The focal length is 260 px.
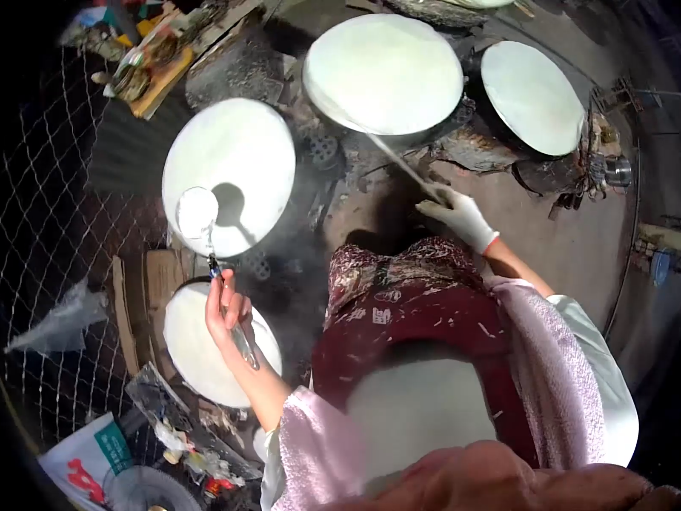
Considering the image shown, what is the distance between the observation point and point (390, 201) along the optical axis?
4.232 feet

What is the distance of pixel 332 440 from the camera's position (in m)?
0.175

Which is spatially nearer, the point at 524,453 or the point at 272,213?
the point at 524,453

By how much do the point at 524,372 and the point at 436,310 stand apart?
12.7 cm

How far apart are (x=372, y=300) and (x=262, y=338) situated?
1.189 ft

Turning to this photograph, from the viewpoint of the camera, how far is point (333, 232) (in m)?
1.344

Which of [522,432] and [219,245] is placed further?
[219,245]

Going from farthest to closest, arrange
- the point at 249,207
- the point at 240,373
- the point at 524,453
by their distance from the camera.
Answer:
1. the point at 249,207
2. the point at 240,373
3. the point at 524,453

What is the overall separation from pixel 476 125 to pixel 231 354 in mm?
867

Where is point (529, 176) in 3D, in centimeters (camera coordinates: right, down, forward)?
(92.6, -42.2, 102.7)

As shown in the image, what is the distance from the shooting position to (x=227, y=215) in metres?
0.562

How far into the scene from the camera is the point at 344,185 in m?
1.291

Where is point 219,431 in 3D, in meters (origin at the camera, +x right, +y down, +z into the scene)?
(-0.564, 0.728, 0.852)

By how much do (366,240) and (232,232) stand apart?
885mm

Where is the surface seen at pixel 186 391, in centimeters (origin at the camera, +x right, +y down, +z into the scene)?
(-62.1, 49.4, 78.1)

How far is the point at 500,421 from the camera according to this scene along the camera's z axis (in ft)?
0.470

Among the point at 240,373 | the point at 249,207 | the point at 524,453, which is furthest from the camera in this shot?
the point at 249,207

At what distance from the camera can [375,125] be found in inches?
20.44

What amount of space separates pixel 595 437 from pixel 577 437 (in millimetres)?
34

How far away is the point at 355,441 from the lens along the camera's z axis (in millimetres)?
176

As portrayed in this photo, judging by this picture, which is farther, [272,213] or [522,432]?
[272,213]

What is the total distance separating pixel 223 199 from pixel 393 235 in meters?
0.906

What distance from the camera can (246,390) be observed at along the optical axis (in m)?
0.364
